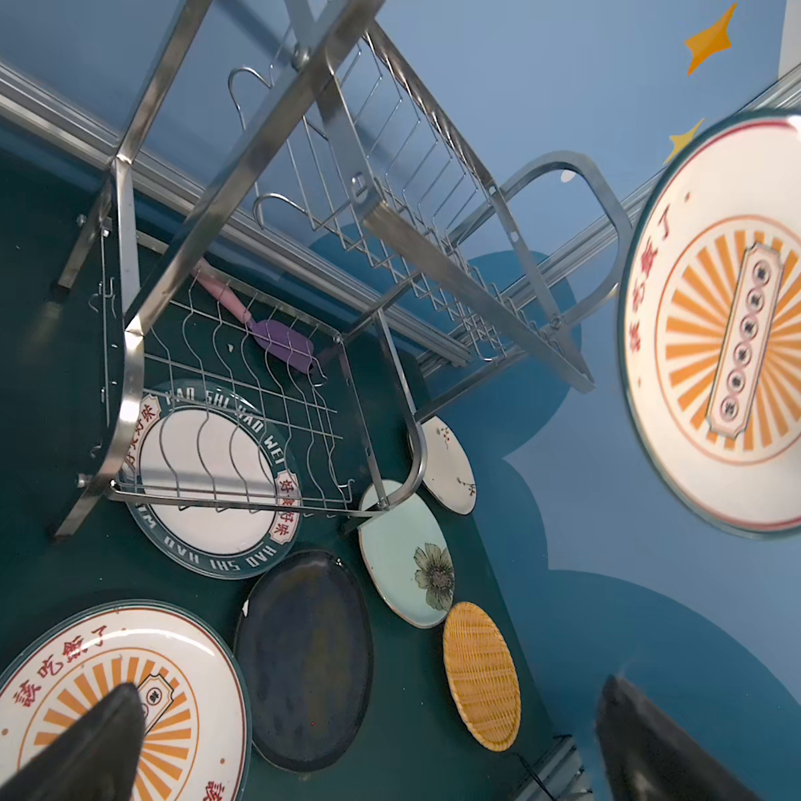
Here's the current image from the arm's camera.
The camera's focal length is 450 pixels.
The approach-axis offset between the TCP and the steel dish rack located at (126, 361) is 19.8 centimetres.
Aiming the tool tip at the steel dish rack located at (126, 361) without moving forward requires 14.0 centimetres to the left and 1.0 centimetres up.
